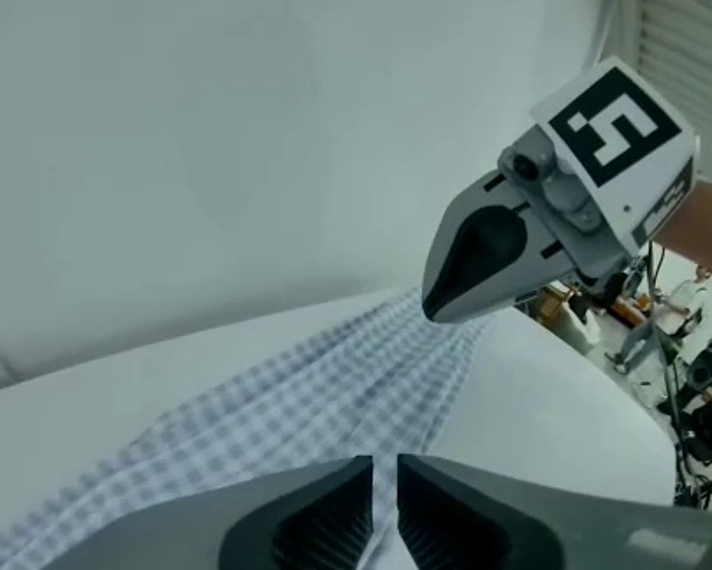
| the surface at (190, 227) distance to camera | 348 mm |
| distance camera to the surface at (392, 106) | 468 mm |
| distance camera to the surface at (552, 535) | 33 mm |
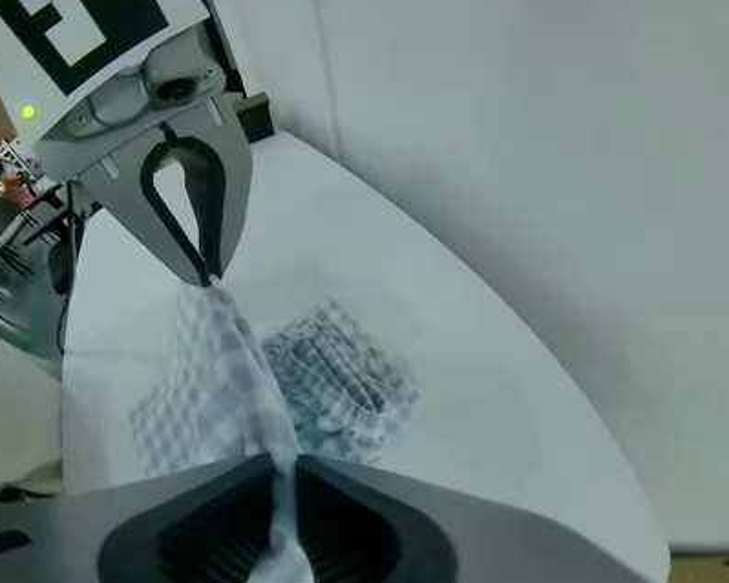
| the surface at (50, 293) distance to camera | 1311 mm |
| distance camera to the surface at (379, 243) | 390 mm |
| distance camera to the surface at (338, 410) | 238 mm |
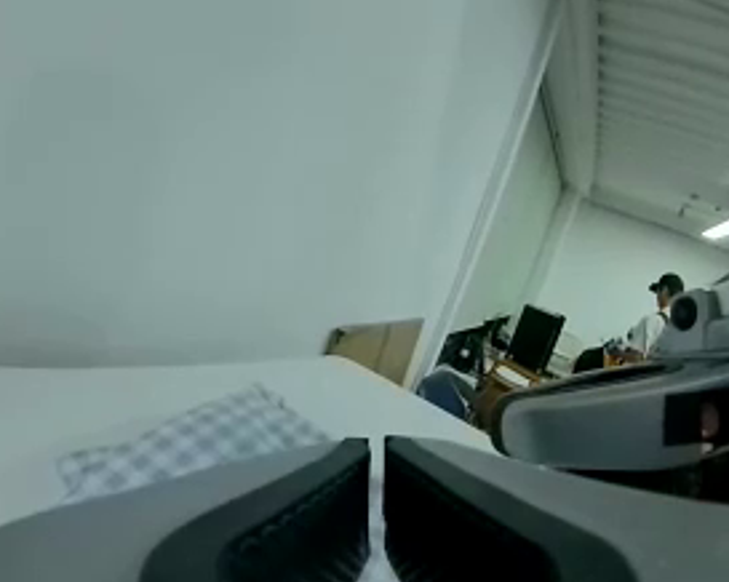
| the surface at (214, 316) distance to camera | 704 mm |
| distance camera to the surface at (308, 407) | 523 mm |
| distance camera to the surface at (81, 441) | 305 mm |
